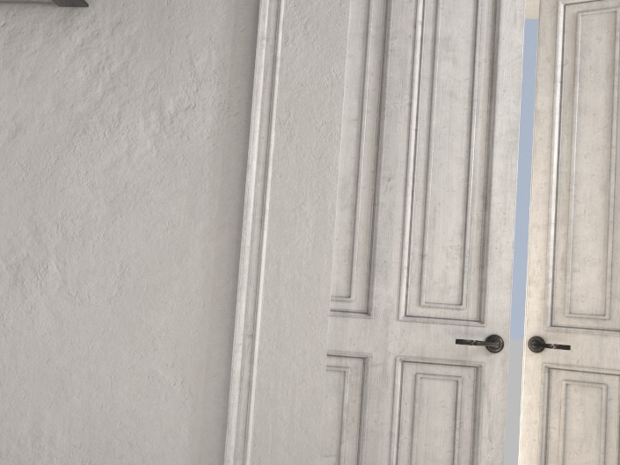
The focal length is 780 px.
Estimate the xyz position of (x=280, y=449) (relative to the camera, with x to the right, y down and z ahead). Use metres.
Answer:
(-0.13, 0.96, 3.43)

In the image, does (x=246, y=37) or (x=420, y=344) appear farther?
(x=246, y=37)

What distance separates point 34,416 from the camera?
11.8 ft

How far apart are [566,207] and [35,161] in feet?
8.36

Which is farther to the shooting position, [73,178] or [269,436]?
[73,178]

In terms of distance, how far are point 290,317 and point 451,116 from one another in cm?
116

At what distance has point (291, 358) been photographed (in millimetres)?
3462

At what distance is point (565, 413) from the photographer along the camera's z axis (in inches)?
143

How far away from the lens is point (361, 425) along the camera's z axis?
3.43m

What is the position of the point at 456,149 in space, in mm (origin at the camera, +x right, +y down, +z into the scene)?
(659, -371, 3501)

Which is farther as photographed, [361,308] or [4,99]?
[4,99]

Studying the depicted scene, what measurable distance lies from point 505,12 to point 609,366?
1669 mm

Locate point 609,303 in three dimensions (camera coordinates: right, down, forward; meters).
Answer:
(1.37, 0.33, 3.58)

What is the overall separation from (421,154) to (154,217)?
1261mm

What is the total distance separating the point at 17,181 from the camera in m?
3.72

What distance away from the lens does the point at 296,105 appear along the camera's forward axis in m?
3.58

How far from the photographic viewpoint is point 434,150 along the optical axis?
351 cm

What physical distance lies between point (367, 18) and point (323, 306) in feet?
4.42

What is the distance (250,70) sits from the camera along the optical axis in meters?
3.62

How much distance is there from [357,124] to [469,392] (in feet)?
4.25

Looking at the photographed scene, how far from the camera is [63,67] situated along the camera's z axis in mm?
3746
